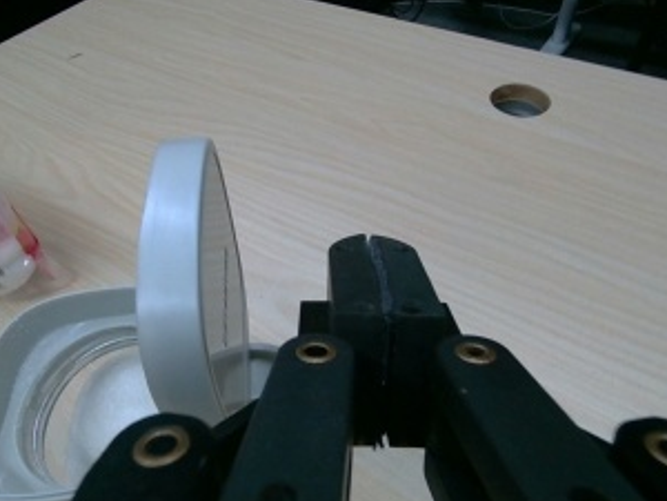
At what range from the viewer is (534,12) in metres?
1.701

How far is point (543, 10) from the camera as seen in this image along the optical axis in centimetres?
170.1

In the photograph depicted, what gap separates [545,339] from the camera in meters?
0.272

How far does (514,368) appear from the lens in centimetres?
6.9

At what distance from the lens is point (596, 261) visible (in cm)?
30.3

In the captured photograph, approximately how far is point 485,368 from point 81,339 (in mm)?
175

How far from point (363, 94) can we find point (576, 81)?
0.188 metres

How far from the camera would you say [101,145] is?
1.345 feet

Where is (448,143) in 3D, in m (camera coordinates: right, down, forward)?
(0.090, -0.084, 0.382)

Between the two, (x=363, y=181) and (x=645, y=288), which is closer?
(x=645, y=288)

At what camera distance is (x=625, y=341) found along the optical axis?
10.57 inches

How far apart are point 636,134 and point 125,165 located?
1.336 ft

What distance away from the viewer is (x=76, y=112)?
1.458 ft

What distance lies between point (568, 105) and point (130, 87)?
0.400m

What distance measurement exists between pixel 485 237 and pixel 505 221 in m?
0.020

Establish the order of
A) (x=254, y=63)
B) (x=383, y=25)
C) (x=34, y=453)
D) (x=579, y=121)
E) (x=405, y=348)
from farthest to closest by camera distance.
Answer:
(x=383, y=25) > (x=254, y=63) > (x=579, y=121) > (x=34, y=453) > (x=405, y=348)

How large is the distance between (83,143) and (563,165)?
0.393 m

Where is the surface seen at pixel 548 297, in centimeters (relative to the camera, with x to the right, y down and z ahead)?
(12.8, 2.8, 28.9)

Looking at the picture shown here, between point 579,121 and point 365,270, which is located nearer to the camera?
point 365,270

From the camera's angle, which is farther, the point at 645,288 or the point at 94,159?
the point at 94,159

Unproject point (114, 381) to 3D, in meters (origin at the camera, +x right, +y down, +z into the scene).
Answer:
(-0.097, 0.058, 0.212)

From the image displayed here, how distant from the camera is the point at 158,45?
1.679ft

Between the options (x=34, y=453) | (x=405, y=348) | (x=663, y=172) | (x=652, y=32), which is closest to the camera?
(x=405, y=348)
